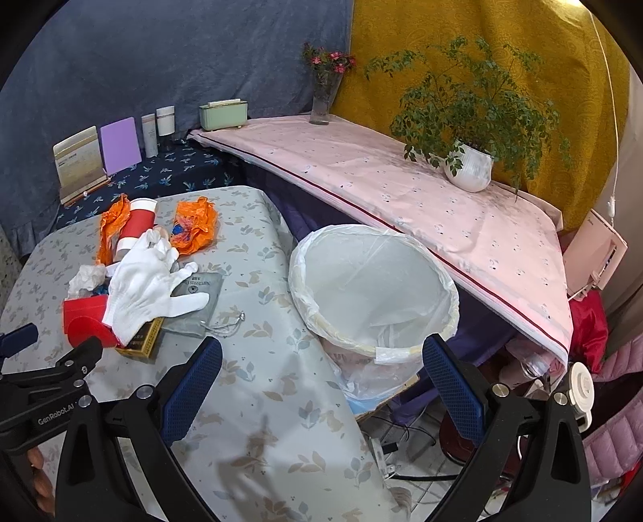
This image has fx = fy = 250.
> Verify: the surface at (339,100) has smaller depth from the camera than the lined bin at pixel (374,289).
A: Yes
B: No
B
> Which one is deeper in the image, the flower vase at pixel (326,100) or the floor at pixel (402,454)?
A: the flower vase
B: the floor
A
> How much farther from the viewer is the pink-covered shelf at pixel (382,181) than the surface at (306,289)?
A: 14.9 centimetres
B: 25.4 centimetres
B
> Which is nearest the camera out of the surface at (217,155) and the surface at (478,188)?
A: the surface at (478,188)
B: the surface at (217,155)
A
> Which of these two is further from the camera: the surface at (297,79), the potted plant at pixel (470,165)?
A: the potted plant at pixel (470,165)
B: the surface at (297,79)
B
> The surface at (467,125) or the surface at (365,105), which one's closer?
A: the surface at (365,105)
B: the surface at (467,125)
B
